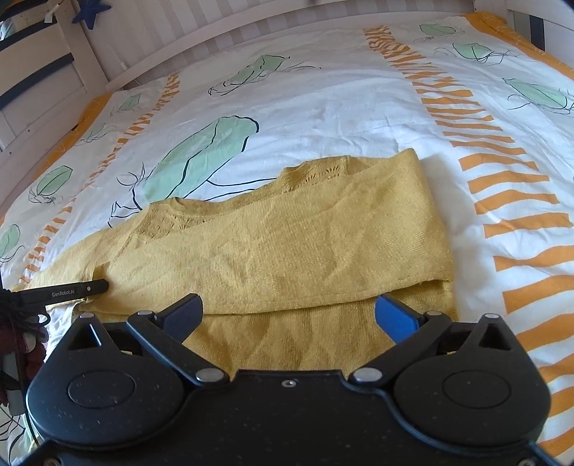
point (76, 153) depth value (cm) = 66.7
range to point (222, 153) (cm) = 39.2
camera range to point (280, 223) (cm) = 23.4
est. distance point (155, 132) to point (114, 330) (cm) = 72.5
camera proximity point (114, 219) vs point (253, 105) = point (114, 219)
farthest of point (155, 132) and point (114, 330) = point (155, 132)
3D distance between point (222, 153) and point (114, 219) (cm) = 22.0
